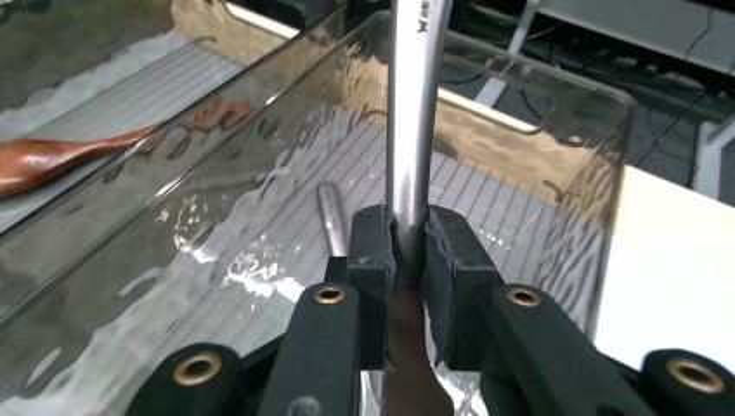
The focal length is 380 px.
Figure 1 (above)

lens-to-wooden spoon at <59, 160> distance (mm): 224
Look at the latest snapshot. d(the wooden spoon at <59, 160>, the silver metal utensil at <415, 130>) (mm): 235
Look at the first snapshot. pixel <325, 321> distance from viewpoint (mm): 61
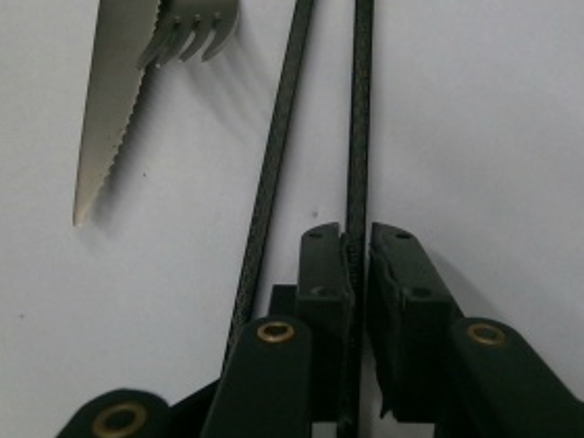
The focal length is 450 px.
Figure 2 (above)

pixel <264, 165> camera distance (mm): 118
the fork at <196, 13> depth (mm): 133
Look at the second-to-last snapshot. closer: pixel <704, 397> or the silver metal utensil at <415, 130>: pixel <704, 397>
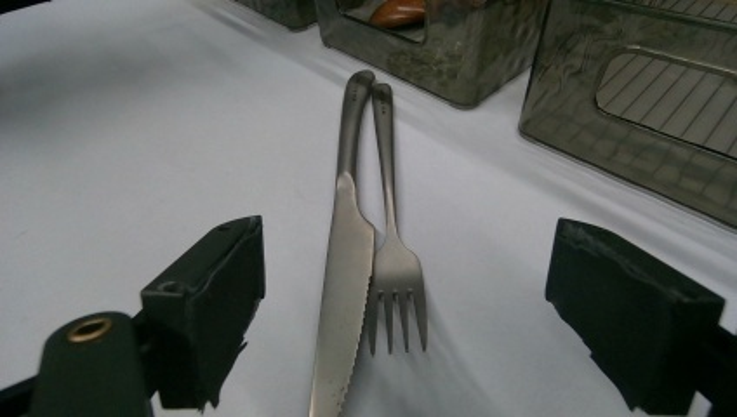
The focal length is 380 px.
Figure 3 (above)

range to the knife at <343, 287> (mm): 151
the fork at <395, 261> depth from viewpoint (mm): 161
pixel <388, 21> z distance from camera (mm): 303
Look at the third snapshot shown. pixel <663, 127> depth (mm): 205
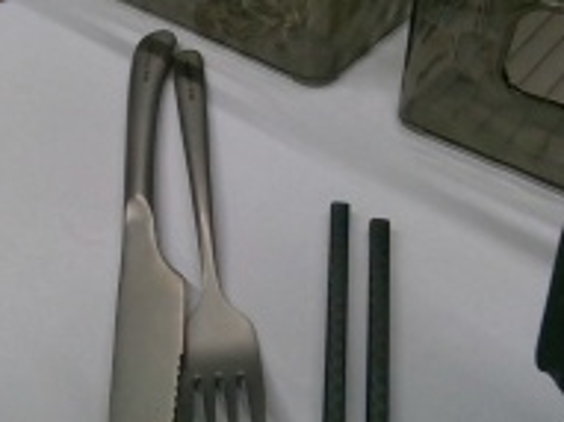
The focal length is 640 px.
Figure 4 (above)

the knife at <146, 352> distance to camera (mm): 175
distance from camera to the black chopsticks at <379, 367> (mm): 178
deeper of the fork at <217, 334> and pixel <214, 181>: pixel <214, 181>
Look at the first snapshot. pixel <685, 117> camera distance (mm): 1377
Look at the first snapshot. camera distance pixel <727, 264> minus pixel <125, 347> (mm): 53
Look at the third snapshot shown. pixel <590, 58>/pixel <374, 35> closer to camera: pixel <590, 58>
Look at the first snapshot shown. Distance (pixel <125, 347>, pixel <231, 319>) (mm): 48
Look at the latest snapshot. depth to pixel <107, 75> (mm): 271
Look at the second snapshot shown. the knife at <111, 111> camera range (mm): 120
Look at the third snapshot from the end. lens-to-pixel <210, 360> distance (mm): 105
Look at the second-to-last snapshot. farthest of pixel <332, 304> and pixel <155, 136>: pixel <155, 136>
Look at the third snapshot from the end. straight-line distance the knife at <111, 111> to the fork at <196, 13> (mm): 39
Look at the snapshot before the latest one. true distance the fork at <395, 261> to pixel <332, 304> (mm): 33
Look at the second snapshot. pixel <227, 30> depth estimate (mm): 131
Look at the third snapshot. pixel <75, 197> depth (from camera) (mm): 212
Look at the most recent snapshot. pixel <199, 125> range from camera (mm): 242
